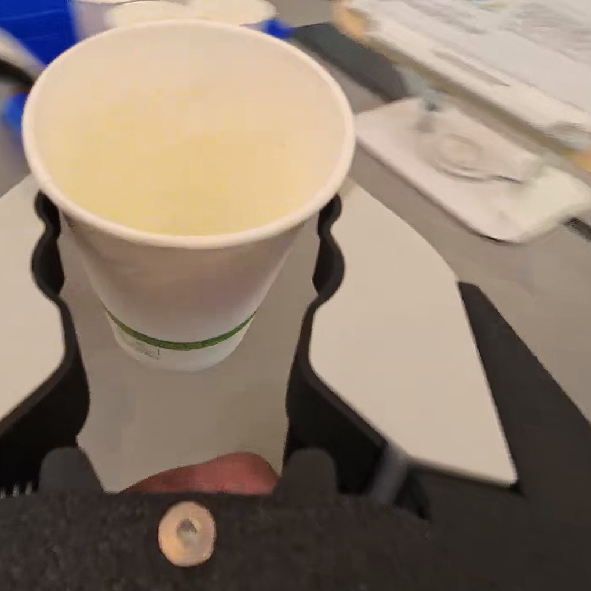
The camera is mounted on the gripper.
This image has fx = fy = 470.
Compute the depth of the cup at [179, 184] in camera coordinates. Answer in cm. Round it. 17 cm, roughly.
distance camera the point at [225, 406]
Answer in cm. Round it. I'd say 32 cm.
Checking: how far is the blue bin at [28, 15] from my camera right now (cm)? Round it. Roughly 44 cm.
